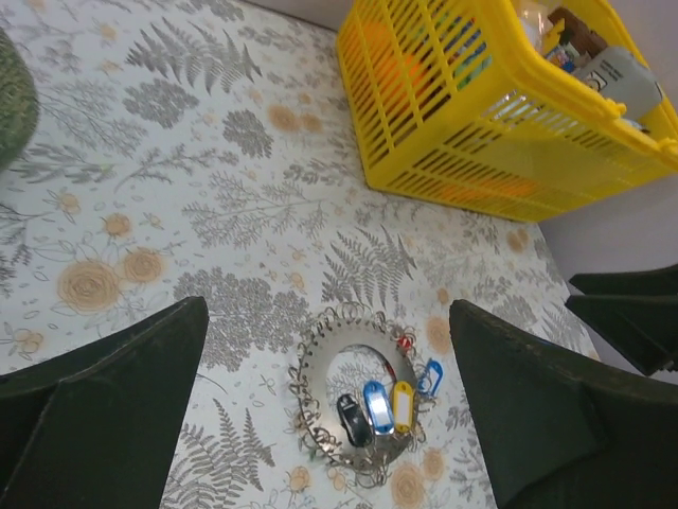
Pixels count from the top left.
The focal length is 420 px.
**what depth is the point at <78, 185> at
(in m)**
0.327 m

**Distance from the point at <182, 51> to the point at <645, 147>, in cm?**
52.7 cm

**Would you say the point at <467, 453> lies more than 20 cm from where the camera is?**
Yes

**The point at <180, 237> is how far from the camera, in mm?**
359 mm

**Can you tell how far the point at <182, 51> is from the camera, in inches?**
17.5 in

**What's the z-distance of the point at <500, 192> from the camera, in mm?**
569 mm

